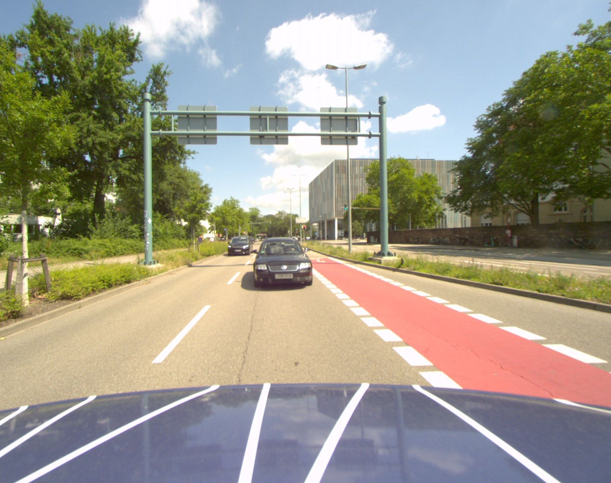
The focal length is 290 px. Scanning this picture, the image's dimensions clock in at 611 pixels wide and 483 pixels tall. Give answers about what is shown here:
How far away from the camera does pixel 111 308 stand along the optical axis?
659 centimetres

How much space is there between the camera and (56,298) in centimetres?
615

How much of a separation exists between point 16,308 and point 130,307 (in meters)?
2.23

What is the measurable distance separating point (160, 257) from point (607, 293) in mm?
15288

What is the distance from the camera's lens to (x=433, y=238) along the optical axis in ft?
144

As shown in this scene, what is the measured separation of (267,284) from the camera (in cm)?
789

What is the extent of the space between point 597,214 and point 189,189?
45.0 metres

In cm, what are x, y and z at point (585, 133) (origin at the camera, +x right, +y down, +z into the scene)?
(1679, -658, 2025)

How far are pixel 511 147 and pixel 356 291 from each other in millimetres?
26062

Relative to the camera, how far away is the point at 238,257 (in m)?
22.5

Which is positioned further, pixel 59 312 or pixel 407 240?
pixel 407 240

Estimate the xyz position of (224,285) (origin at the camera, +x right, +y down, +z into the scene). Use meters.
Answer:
(-2.88, 1.51, 9.80)

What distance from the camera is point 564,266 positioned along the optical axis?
16.7 m

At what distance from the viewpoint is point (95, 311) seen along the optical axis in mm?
6338

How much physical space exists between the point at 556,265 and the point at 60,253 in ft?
90.6

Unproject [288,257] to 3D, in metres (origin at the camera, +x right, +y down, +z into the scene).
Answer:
(-0.60, 0.51, 9.07)

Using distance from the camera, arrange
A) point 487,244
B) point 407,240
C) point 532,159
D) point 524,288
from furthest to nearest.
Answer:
point 407,240 > point 487,244 > point 532,159 > point 524,288

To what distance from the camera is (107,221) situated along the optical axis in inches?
848

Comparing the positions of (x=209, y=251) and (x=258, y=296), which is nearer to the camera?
(x=258, y=296)

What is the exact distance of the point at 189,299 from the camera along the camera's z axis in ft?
24.8

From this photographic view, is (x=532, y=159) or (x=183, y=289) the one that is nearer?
(x=183, y=289)

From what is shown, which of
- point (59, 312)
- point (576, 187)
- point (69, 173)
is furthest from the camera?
point (576, 187)

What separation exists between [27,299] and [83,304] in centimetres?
131
